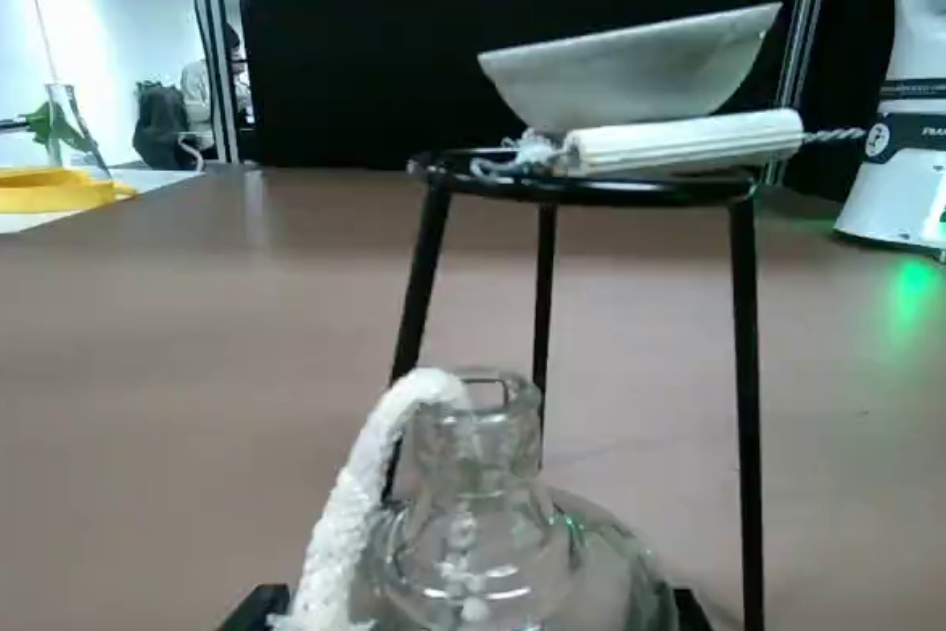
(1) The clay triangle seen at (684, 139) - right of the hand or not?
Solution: yes
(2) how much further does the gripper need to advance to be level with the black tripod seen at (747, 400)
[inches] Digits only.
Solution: 0.3
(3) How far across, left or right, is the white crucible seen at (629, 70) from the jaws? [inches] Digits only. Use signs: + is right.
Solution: 1.2
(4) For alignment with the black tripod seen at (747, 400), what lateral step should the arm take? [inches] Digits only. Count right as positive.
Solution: 2.7
